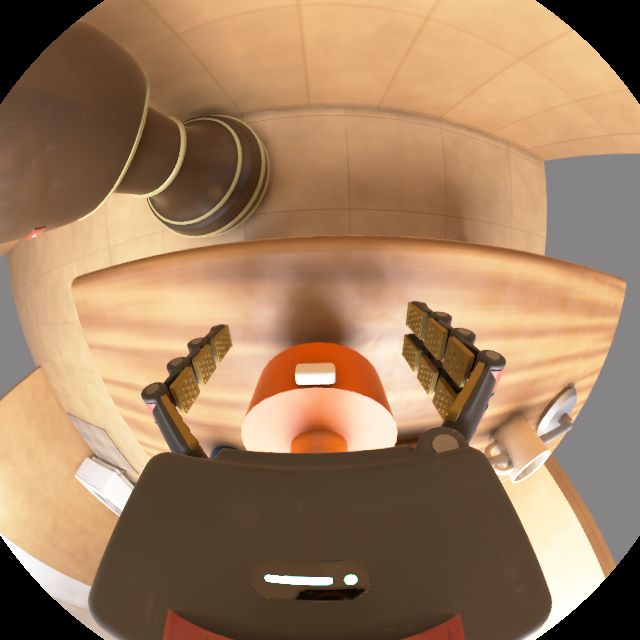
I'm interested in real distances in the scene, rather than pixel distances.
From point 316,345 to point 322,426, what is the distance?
0.054 meters

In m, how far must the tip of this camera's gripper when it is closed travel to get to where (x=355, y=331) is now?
0.060

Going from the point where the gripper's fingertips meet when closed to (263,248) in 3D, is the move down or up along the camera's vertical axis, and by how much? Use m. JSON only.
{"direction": "up", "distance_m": 0.071}

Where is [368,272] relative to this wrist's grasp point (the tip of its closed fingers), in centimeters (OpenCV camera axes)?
(4.4, -5.0, 2.8)

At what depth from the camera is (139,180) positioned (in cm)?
35.9

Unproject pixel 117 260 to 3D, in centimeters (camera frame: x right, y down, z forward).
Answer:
(-115.8, -34.0, 94.3)

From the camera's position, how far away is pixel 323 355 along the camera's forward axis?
14.4 centimetres

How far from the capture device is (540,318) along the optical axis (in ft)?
0.693

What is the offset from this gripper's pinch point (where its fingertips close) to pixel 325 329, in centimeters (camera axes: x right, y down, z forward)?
(0.7, 0.0, 4.8)

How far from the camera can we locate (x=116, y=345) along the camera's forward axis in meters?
0.228

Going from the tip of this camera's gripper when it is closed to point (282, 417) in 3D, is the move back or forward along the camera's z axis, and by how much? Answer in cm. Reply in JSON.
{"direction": "back", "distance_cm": 4.7}

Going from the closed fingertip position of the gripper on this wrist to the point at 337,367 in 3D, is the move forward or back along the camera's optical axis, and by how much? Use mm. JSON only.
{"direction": "back", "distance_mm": 36}

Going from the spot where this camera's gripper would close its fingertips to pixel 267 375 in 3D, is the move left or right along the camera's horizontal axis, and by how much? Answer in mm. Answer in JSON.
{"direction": "left", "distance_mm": 32}

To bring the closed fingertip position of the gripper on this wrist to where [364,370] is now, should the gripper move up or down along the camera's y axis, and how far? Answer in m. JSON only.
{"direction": "down", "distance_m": 0.023}

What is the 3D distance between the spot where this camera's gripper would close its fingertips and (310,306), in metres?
0.045

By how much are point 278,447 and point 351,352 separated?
3.18 inches

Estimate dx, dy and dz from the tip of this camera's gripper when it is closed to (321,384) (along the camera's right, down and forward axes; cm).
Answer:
(0.3, 2.4, -5.2)

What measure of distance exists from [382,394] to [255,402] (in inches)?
2.99

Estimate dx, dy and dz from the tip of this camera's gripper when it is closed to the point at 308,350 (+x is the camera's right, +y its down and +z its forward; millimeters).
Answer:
(-5, 11, -18)

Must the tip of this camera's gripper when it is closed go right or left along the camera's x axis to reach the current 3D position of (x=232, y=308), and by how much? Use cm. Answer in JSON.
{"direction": "left", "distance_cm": 8.1}
